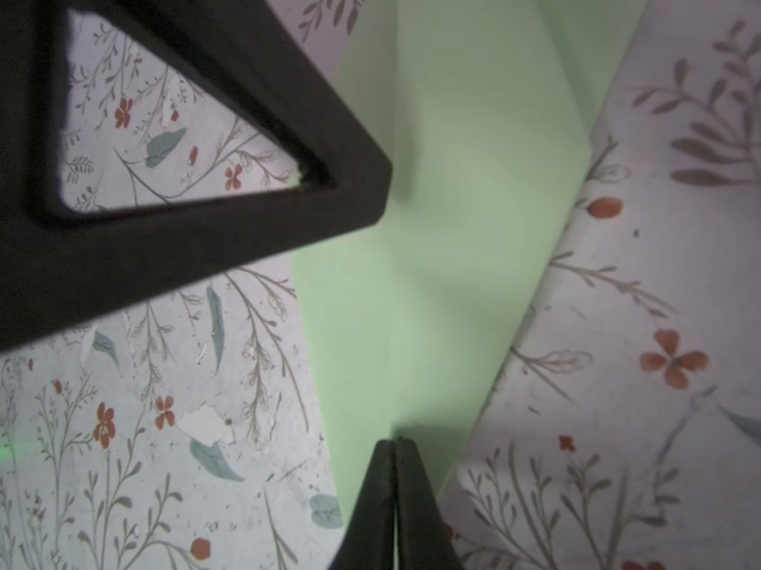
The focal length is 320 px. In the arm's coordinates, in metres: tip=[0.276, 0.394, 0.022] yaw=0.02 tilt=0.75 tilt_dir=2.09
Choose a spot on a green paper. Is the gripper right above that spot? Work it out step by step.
Green paper: at (417, 289)
Where the gripper would land: (401, 453)
Offset right in the image: about 0.007 m
Offset up in the image: about 0.048 m
Image right, in the arm's axes = (cos(yaw), sin(yaw)) = (cos(0.02), sin(0.02)) = (1.000, 0.020)
Image up, in the arm's axes = (-sin(yaw), cos(yaw)) = (-0.020, 1.000)
Move = offset right * image right + offset up * image up = 0.007 * (1.000, 0.020) + 0.048 * (-0.020, 1.000) = (0.006, 0.048) m
New position = tip + move = (0.276, 0.394) + (0.006, 0.048) = (0.282, 0.442) m
Distance to move = sqrt(0.006^2 + 0.048^2) = 0.048 m
Lined up (within 0.02 m)? 0.048 >= 0.02, so no
